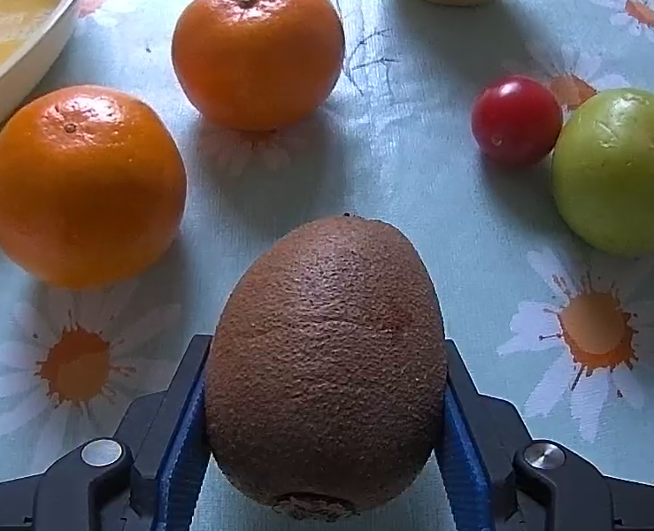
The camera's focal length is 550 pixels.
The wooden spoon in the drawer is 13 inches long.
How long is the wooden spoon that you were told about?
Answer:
13 inches
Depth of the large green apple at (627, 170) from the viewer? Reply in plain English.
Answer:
It's roughly 13.2 cm from the lens.
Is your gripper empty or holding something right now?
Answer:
Your gripper is holding something between its jaws.
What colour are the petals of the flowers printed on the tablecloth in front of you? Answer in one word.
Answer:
White
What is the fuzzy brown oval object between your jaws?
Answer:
It is a kiwi.
